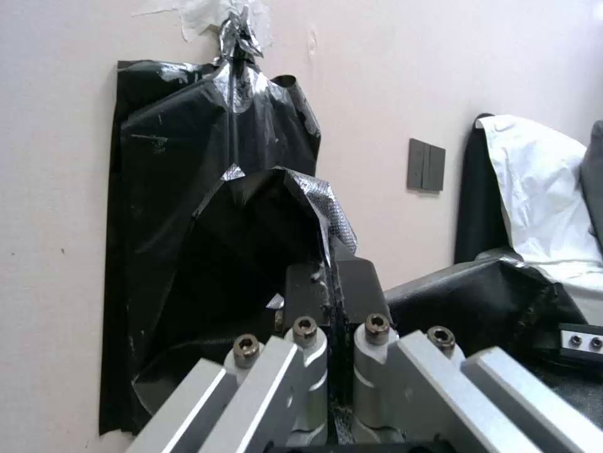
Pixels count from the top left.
Which one's nearer, the spot at pixel (x=50, y=22) or the spot at pixel (x=311, y=22)? Answer in a sentence.
Between the spot at pixel (x=50, y=22) and the spot at pixel (x=311, y=22), the one that comes first in depth is the spot at pixel (x=50, y=22).
Let me know the depth of the spot at pixel (x=247, y=104). Answer in a sentence.
The estimated depth of the spot at pixel (x=247, y=104) from the camera is 41 cm.
Distance from camera: which is greater, the spot at pixel (x=421, y=200) or the spot at pixel (x=328, y=284)? Answer in a sentence.
Ranking the spot at pixel (x=421, y=200) and the spot at pixel (x=328, y=284) by depth, the farther comes out as the spot at pixel (x=421, y=200).
Compared with the spot at pixel (x=392, y=144), is the spot at pixel (x=321, y=241) closer to the camera?
Yes
Estimate how far the spot at pixel (x=421, y=200) lies from the spot at pixel (x=50, y=22) in the physical scene. Reply in plain English.
Straight-line distance, the spot at pixel (x=50, y=22) to the spot at pixel (x=421, y=200): 75 cm.
